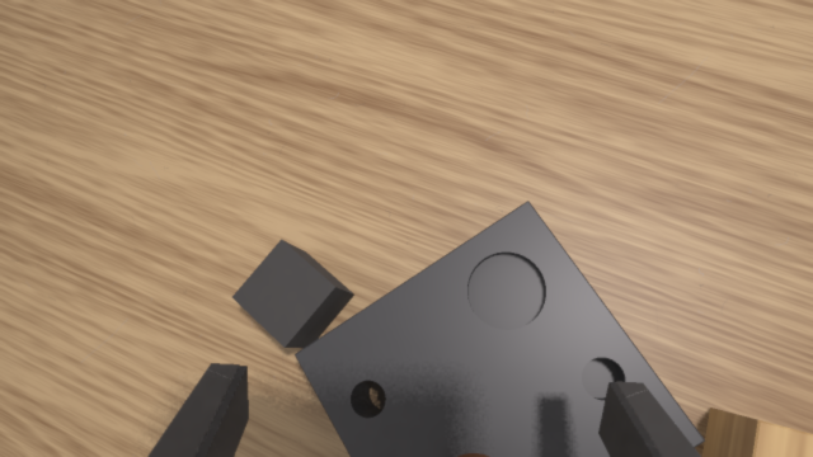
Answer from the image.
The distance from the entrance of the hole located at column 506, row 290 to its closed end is 5 millimetres.
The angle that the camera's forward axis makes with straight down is 15 deg.
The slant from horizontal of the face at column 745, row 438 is 90 deg.
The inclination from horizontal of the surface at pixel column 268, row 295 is 0 deg.
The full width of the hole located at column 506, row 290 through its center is 25 millimetres.
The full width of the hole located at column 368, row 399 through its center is 12 millimetres.
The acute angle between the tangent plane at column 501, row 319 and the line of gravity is 90 deg.
